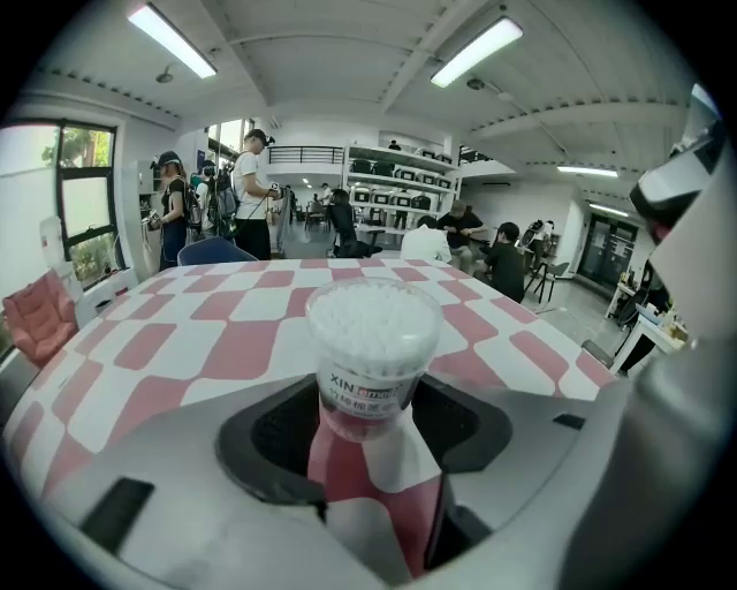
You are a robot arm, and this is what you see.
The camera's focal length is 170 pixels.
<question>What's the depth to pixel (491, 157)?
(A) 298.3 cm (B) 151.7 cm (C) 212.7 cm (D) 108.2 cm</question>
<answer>(A)</answer>
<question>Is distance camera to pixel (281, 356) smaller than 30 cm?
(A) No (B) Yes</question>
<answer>(B)</answer>
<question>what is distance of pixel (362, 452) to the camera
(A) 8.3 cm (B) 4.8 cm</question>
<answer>(A)</answer>
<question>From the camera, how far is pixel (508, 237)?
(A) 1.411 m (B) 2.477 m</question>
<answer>(A)</answer>
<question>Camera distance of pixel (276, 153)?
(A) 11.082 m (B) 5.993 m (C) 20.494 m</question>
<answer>(B)</answer>
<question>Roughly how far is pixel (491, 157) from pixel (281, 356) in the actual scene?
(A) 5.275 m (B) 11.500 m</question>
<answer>(A)</answer>
